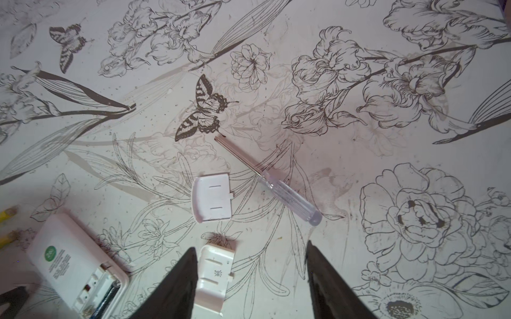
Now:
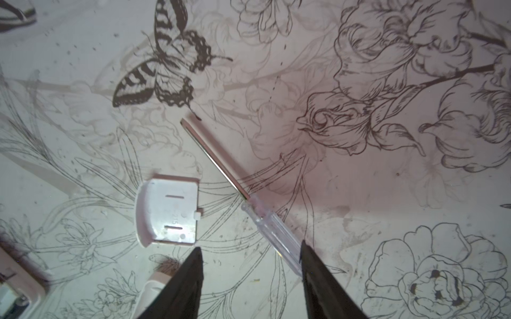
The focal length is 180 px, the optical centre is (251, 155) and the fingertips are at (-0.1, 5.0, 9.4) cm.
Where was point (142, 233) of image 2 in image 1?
[196, 216]
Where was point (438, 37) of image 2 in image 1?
[347, 64]
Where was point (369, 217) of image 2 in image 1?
[346, 171]
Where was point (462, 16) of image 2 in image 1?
[355, 52]
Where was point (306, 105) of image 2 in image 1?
[284, 114]
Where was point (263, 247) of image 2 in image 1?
[279, 211]
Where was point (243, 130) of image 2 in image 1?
[251, 137]
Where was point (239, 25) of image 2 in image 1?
[239, 85]
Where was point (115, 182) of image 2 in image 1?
[177, 186]
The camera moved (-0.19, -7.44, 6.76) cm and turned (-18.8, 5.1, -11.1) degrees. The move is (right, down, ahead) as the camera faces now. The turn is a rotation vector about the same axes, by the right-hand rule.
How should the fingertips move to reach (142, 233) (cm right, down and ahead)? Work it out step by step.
Same point in image 1: (196, 216)
Lens distortion: small
Without the rotation = (196, 216) rotated by (18.8, -5.1, 11.1) degrees = (176, 143)
Disparity in y = 143 − 233 = -90 px
Pixels from centre = 143 − 155 = -12 px
Depth = (focal length × move down − pixels from centre × move ahead) / disparity = (180 × (-7.44) − (-12) × 6.76) / (-90) = (-1339.2 − (-81.12)) / (-90) = -1258.08 / (-90) = 14.0 cm
Right of the camera ≈ -8.4 cm
Down from the camera ≈ 5.7 cm
Offset = (right, down, depth) − fingertips = (-8.4, 5.7, 14.0) − (-0.1, 5.0, 9.4) = (-8.3, 0.7, 4.6) cm
Between the fingers? no
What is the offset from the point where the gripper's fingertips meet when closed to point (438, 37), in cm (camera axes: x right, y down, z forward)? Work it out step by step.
Same point in image 1: (347, 64)
Lens distortion: small
Without the rotation = (347, 64) rotated by (18.8, -5.1, 11.1) degrees = (372, 6)
Disparity in x = 372 − 438 = -66 px
Pixels from centre = 372 − 251 = 121 px
Depth = (focal length × move right − pixels from centre × move ahead) / disparity = (180 × (-0.19) − 121 × 6.76) / (-66) = (-34.2 − 817.96) / (-66) = -852.16 / (-66) = 12.9 cm
Right of the camera ≈ 13.5 cm
Down from the camera ≈ -7.9 cm
Offset = (right, down, depth) − fingertips = (13.5, -7.9, 12.9) − (-0.1, 5.0, 9.4) = (13.6, -12.9, 3.5) cm
Between the fingers? no
